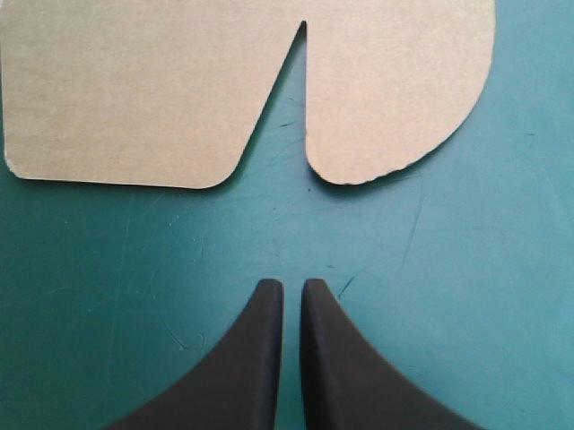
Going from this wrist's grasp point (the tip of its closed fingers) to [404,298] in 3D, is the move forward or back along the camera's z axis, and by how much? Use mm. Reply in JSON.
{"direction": "forward", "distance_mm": 67}

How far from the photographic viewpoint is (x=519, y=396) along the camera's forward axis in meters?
0.173

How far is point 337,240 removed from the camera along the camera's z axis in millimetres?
200

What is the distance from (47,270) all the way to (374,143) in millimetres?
167

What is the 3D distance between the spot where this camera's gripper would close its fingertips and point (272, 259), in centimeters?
8.1

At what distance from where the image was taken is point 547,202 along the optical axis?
0.191 meters

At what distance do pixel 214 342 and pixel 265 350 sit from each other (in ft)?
0.407

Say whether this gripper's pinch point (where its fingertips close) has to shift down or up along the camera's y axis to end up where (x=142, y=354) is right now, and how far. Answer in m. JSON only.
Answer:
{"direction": "down", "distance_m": 0.040}

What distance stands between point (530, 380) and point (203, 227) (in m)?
0.151

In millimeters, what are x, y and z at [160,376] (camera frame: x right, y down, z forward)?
(-55, 80, 197)

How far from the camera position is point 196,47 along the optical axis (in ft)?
0.765

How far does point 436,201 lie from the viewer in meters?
0.198

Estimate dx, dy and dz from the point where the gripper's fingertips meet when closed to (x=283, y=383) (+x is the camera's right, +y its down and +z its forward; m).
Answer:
(-0.002, 0.048, 0.065)

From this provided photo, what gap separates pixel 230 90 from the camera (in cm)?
22.4

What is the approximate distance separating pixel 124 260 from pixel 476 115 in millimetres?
179

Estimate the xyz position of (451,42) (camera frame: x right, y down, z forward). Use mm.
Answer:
(80, -74, 216)

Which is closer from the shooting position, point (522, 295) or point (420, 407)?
point (420, 407)

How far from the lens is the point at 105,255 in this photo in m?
0.214

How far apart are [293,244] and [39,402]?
0.133 m

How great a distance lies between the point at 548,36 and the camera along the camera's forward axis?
21.2cm

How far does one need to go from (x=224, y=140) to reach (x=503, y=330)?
14.8 cm

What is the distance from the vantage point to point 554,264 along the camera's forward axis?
0.184 metres

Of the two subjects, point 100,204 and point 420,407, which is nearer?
point 420,407

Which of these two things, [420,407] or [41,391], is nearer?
[420,407]

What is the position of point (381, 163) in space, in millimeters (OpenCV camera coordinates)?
(44, -14, 204)
